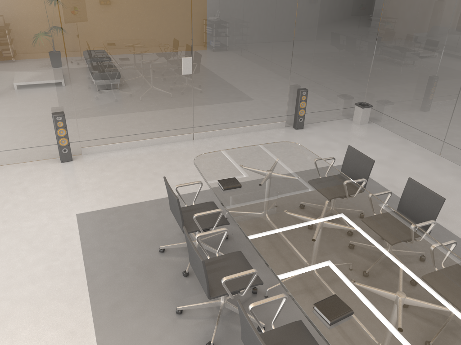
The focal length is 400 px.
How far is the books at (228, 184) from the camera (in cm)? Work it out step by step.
Edge pixels: (219, 185), (239, 182)
Physical size ≈ 19.6 cm
Size in pixels = sqrt((239 - 219)^2 + (185 - 182)^2) = 20 px
Distance = focal length * physical size / size in pixels = 400 * 19.6 / 20 = 392.0 cm
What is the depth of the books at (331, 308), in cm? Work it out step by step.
Edge pixels: (313, 304), (353, 314)
Physical size ≈ 24.8 cm
Size in pixels = sqrt((353 - 313)^2 + (314 - 304)^2) = 41 px
Distance = focal length * physical size / size in pixels = 400 * 24.8 / 41 = 242.0 cm
